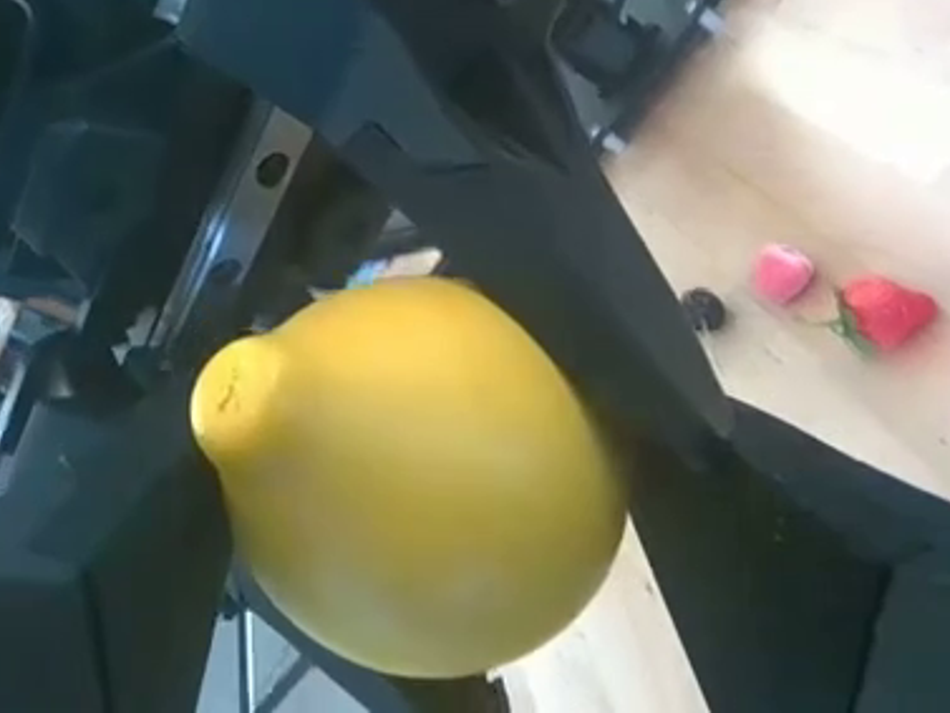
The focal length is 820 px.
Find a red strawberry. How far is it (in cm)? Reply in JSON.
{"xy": [885, 311], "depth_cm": 35.1}
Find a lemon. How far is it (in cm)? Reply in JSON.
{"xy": [399, 434], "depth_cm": 8.4}
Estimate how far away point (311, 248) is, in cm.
15.8
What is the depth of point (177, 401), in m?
0.09
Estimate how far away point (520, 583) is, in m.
0.09
